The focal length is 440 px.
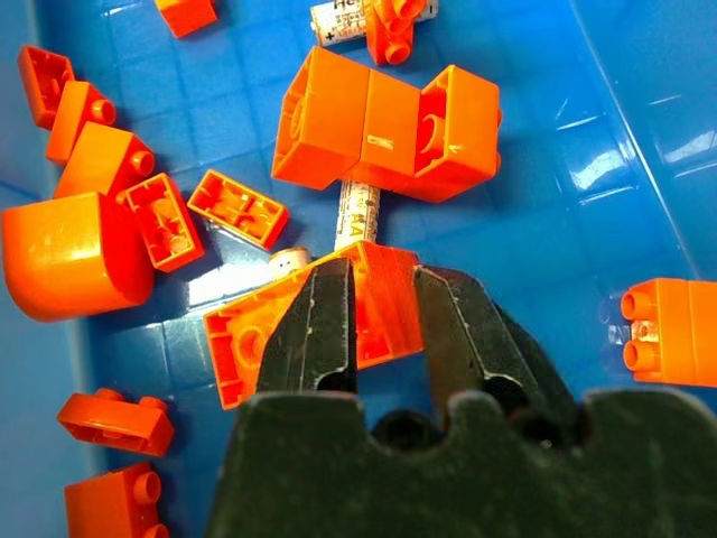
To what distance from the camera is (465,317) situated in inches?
3.14

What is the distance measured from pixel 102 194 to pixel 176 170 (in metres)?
0.035

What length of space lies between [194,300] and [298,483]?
110 millimetres

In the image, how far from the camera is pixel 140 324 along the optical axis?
0.147m

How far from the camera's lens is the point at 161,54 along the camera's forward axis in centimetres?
17.4

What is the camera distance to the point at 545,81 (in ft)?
0.538

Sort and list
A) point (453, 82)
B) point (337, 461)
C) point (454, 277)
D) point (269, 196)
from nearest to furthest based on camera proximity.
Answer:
1. point (337, 461)
2. point (454, 277)
3. point (453, 82)
4. point (269, 196)

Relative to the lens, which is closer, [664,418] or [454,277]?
[664,418]

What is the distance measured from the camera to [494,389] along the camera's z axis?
0.228 ft

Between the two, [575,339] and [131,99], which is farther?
[131,99]

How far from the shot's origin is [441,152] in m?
0.131

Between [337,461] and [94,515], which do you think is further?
[94,515]

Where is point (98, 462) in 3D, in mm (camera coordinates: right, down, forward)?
(-79, 60, 135)

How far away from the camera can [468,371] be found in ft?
0.238

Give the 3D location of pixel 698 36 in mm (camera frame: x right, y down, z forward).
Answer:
(96, -65, 123)

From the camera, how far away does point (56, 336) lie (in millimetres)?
136

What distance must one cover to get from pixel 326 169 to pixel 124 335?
86 millimetres

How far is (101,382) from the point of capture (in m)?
0.142

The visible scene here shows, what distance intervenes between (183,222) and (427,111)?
86 millimetres

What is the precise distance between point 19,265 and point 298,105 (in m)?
0.092

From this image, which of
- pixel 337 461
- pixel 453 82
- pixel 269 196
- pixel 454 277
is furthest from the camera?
pixel 269 196

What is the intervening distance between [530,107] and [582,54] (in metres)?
0.030

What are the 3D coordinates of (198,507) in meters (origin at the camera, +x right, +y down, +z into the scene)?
(-0.047, 0.072, 0.131)
